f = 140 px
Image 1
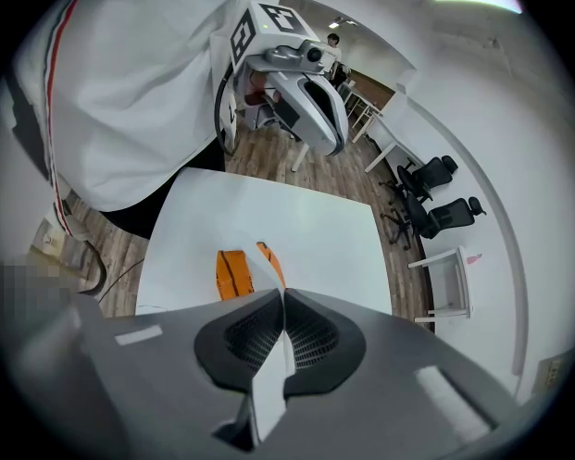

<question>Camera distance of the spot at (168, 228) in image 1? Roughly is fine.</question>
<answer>approx. 0.24 m</answer>
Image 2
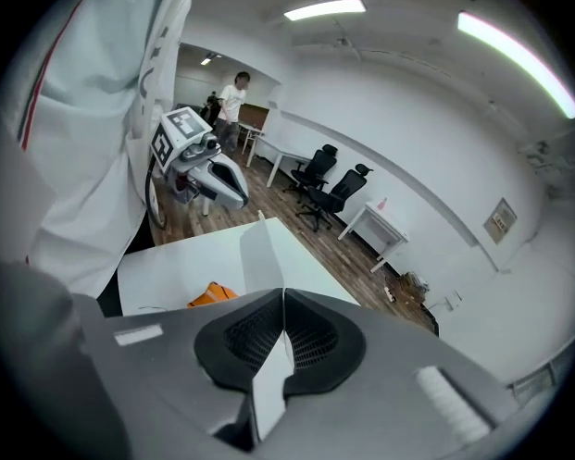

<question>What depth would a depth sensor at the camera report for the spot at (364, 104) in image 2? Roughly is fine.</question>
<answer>approx. 1.57 m</answer>
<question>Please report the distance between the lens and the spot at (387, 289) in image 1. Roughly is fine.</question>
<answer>approx. 0.35 m</answer>
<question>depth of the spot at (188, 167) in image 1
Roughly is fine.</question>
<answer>approx. 0.30 m</answer>
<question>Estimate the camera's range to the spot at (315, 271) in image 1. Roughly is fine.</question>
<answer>approx. 0.31 m</answer>
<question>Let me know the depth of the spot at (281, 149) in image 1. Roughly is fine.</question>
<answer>approx. 1.62 m</answer>
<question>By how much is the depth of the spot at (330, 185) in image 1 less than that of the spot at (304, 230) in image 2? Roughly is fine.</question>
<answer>0.37 m</answer>
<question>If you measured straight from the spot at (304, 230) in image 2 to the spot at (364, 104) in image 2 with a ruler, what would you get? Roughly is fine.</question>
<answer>approx. 2.24 m</answer>
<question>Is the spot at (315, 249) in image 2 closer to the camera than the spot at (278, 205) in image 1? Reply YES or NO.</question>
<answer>NO</answer>
